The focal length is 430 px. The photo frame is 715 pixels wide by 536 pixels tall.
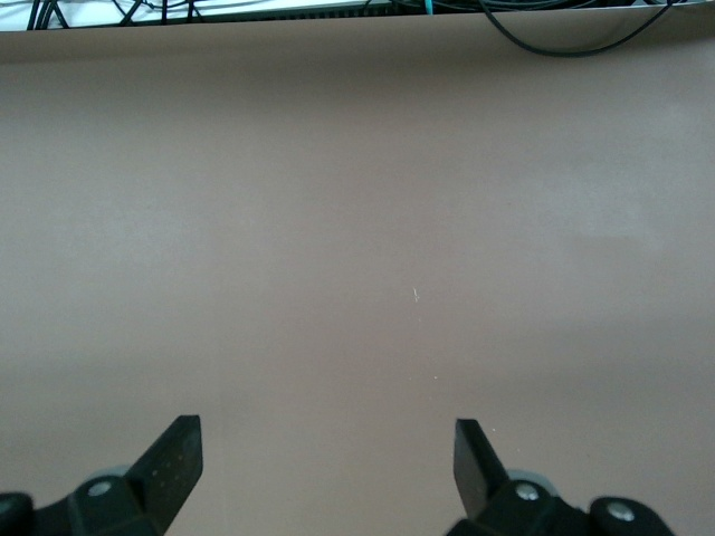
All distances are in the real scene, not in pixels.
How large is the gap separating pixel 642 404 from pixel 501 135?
394mm

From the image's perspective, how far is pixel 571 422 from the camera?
1.820 ft

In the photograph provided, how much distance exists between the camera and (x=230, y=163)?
1.811ft

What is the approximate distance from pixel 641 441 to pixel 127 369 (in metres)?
0.67

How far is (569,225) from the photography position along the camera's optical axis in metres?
0.55

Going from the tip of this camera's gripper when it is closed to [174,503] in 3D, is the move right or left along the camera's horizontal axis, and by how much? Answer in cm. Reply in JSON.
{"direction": "left", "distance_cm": 4.5}

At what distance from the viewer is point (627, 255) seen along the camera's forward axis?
1.812 feet

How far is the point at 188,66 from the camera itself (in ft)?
1.81

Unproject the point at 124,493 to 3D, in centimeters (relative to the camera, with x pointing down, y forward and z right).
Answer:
(5.6, 10.7, -5.9)

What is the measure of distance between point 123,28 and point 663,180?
2.365 feet

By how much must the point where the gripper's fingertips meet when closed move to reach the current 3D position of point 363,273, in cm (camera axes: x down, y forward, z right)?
(-5.6, 38.9, 1.5)

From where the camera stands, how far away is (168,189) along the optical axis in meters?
0.55

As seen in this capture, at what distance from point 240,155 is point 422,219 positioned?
0.809ft

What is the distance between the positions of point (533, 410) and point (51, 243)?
0.66 meters

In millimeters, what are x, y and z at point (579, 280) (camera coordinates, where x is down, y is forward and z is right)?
(14, 553, 281)

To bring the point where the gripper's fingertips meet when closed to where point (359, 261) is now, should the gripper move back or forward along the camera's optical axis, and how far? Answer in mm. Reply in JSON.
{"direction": "forward", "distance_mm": 389}

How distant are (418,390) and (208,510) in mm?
315

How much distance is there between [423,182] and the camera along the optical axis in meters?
0.55

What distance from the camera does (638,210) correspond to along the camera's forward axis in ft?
1.81

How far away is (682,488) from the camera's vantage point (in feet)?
1.82

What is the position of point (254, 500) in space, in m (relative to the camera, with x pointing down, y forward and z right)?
(0.300, 0.557, -0.138)

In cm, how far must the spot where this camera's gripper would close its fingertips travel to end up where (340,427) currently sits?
41.8
